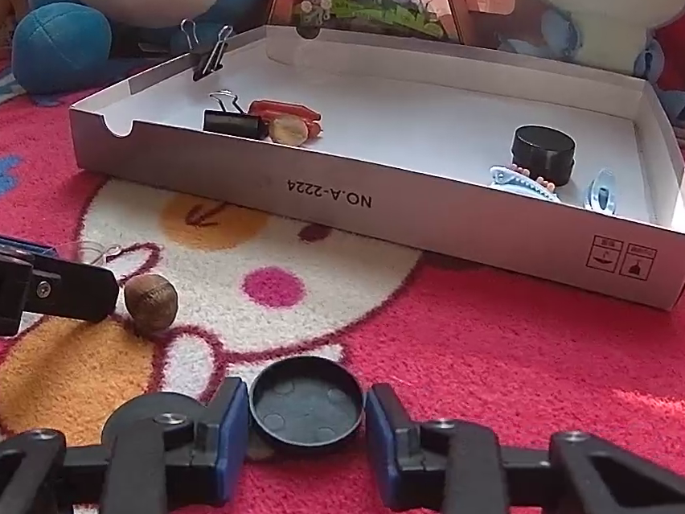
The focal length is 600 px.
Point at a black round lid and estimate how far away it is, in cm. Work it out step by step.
Position in the image: (307, 407)
Endpoints: (306, 355), (306, 453)
Size in pixels = 453 - 355 = 98 px
True size: about 2.7 cm
Depth = focal length * true size / size in pixels = 600 * 2.7 / 98 = 16.5 cm
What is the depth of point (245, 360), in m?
0.19
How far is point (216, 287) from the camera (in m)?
0.22
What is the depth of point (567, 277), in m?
0.22
